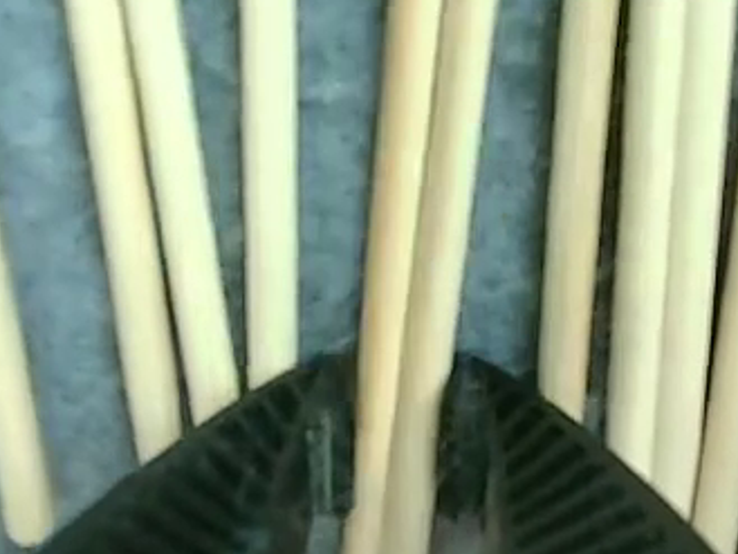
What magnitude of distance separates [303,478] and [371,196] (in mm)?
31

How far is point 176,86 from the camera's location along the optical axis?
107 millimetres

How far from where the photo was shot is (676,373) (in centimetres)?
11.7

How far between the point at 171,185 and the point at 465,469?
0.045 m

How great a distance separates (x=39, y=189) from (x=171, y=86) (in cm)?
2.0

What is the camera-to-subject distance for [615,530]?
0.311ft

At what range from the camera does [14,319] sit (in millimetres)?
118

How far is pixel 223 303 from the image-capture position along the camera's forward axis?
0.118m

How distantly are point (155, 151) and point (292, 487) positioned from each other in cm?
3.8

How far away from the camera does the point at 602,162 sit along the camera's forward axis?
0.362 ft

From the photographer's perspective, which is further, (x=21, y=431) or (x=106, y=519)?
(x=21, y=431)

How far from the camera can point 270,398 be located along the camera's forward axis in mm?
113

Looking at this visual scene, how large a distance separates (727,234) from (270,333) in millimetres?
54

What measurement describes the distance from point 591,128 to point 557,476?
37mm

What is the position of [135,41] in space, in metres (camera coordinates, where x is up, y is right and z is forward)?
(0.025, -0.024, 0.106)

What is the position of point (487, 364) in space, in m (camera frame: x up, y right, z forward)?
(-0.010, 0.014, 0.118)

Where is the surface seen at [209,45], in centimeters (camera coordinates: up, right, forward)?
(2.5, -1.7, 10.8)

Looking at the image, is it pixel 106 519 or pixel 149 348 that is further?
pixel 149 348

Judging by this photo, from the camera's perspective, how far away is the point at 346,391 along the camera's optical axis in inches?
4.72

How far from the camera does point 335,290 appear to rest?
11.8cm
